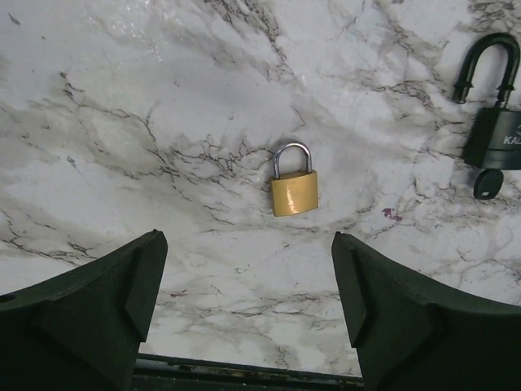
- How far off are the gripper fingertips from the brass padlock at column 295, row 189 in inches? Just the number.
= 4.0
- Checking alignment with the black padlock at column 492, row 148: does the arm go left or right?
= right
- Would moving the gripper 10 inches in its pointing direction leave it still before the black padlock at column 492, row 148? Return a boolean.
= false
